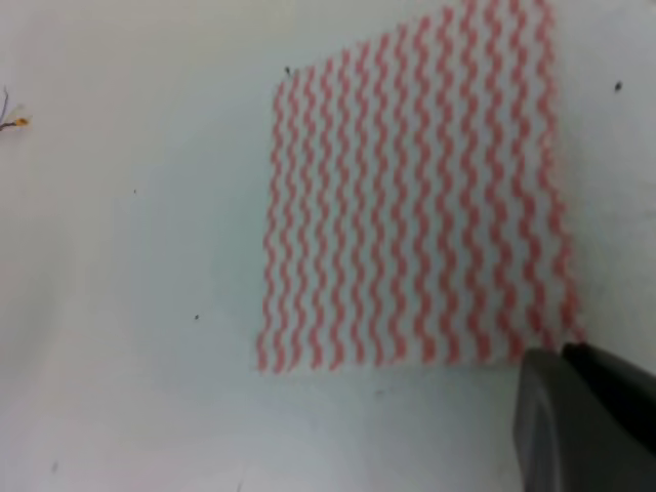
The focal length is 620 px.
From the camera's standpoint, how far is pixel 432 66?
0.349 m

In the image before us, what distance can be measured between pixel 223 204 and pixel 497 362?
9.07 inches

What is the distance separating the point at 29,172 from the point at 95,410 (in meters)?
0.313

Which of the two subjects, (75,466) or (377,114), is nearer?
(377,114)

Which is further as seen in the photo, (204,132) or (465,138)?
(204,132)

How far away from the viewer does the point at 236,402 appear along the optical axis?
0.373 m

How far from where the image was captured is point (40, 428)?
1.652 ft

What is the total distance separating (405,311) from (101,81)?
0.439 meters

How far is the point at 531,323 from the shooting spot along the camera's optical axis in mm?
272

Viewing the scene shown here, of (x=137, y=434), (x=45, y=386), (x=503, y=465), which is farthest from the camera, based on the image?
(x=45, y=386)

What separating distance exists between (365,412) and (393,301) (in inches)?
2.26

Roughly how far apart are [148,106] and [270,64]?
0.146 metres

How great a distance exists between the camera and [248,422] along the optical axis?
1.189 feet

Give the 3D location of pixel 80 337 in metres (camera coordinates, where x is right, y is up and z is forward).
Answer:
(-0.190, -0.059, 0.505)

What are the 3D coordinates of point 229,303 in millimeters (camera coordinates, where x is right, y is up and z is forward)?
(-56, -25, 402)

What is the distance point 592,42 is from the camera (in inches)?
11.59

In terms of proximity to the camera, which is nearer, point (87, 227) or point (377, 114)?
point (377, 114)

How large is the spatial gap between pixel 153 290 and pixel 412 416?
239 mm

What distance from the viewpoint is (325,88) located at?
0.398 meters

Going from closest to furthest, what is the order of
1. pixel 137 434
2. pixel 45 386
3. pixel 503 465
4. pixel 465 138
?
1. pixel 503 465
2. pixel 465 138
3. pixel 137 434
4. pixel 45 386

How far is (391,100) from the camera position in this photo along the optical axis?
36.0 centimetres

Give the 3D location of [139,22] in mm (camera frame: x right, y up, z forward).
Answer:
(-166, 228, 592)

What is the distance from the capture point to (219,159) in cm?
45.2
